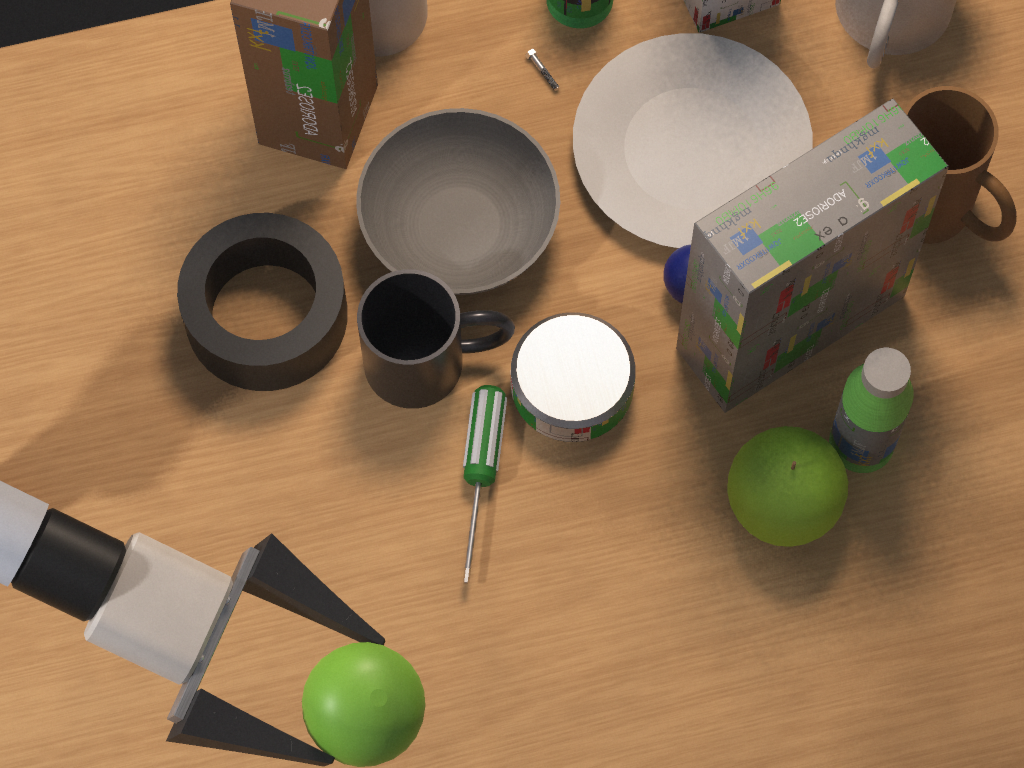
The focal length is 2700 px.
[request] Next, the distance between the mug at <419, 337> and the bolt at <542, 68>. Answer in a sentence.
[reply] The estimated distance from the bolt at <542, 68> to the mug at <419, 337> is 23 cm.
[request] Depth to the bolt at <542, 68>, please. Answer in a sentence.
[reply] The camera is separated from the bolt at <542, 68> by 194 cm.
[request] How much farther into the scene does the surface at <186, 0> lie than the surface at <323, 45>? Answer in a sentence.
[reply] The depth of the surface at <186, 0> exceeds that of the surface at <323, 45> by 116 cm.
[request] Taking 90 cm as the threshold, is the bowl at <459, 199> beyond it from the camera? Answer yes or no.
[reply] yes
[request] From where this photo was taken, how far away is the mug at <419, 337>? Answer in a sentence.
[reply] The depth of the mug at <419, 337> is 187 cm.
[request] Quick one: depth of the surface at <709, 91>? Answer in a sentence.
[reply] The surface at <709, 91> sits 194 cm from the camera.
